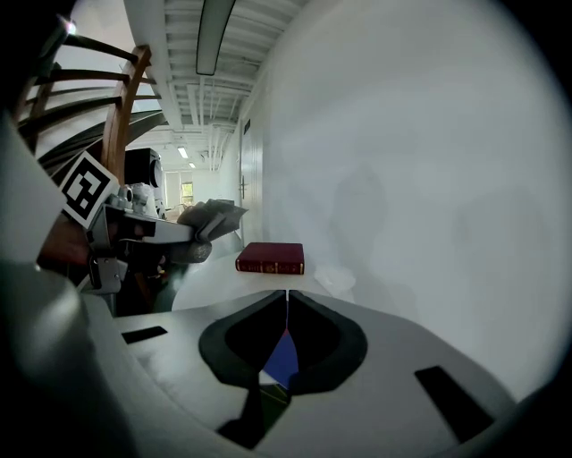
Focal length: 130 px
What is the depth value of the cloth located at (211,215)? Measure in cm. About 19.3 cm
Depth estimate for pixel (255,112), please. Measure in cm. About 124.6 cm
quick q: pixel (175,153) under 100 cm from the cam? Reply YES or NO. NO
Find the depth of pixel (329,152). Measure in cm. About 51.1 cm
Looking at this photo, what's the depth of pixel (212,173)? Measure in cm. About 392.0 cm
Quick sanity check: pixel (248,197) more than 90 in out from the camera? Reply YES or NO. NO
